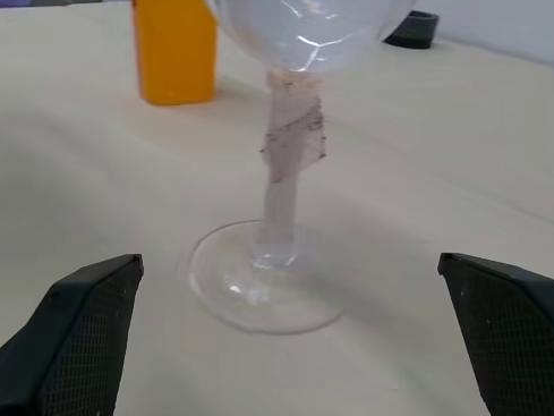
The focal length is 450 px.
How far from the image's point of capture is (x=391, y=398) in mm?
140

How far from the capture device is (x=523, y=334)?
2.93 inches

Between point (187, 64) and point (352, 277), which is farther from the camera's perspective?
point (187, 64)

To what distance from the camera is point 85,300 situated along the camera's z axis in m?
0.07

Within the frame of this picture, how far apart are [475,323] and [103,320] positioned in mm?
71

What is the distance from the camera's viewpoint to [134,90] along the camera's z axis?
14.22 inches

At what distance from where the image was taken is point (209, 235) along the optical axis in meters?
0.20

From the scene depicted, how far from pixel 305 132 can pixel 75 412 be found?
0.326 feet

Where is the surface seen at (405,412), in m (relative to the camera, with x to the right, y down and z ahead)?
(0.038, 0.062, 0.134)

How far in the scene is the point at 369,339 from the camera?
162mm

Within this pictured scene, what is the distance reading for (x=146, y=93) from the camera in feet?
1.08

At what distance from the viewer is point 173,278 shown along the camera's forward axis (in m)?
0.18

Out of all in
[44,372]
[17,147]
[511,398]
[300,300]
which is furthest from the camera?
[17,147]

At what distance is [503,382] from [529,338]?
11 millimetres

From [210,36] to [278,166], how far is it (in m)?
0.21

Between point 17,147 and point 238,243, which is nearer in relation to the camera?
point 238,243

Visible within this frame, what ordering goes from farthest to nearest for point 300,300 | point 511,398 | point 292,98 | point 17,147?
point 17,147 > point 300,300 > point 292,98 > point 511,398

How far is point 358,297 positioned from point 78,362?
0.432 ft

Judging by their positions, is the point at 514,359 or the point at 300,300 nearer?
the point at 514,359

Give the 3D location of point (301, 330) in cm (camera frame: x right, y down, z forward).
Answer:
(0.9, 4.5, 16.3)

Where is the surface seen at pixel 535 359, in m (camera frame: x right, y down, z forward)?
(0.041, 0.024, 0.071)

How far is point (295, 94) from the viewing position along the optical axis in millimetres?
129
